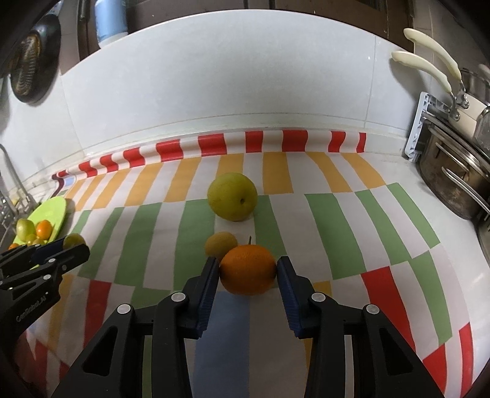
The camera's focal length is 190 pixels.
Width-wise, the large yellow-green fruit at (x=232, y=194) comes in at 4.9 cm.
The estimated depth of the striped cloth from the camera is 18.1 cm.
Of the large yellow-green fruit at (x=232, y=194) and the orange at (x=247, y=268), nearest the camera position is the orange.
